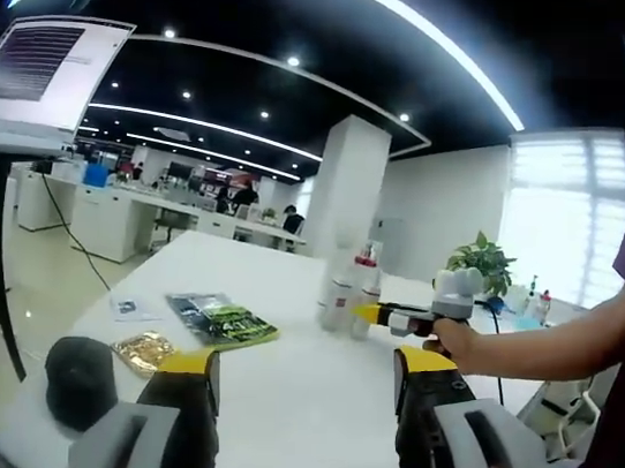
<question>What is the true 3D distance from the spot at pixel [295, 141] to the spot at pixel [140, 75]?</question>
<answer>They're about 3.25 m apart.</answer>
<question>What's the camera's distance to the spot at pixel [381, 87]?</question>
<answer>2.36 m.</answer>
<question>Checking: how far is the spot at pixel [140, 75] from my camera right now?</question>
<answer>Maybe 2.62 m.</answer>
